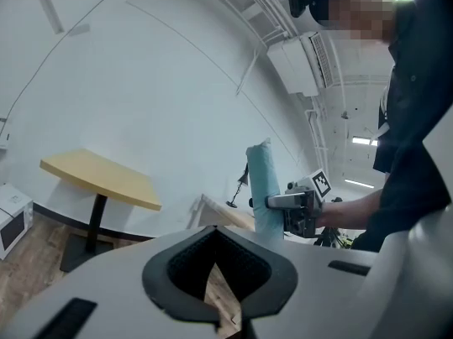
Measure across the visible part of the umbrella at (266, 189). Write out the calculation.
Physical size: about 6.0 cm
Opposite edges: (251, 192), (278, 188)
Size in pixels = sqrt((278 - 251)^2 + (192 - 188)^2) = 27 px
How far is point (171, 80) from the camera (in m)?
1.038
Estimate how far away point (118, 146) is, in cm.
91.7
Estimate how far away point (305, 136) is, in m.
3.109
